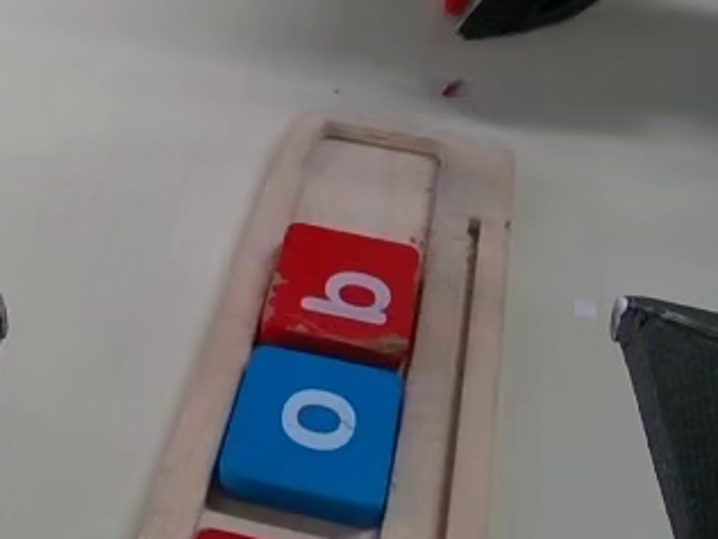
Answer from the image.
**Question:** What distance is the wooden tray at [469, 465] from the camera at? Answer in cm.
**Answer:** 17.7 cm

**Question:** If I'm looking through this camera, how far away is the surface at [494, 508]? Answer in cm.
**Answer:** 17.6 cm

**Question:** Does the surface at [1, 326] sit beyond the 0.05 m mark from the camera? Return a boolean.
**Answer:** true

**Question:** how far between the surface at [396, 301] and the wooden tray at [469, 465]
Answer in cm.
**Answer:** 3.9 cm

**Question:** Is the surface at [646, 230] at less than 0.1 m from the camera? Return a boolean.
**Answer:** false

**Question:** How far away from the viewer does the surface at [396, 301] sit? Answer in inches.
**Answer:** 7.7 in

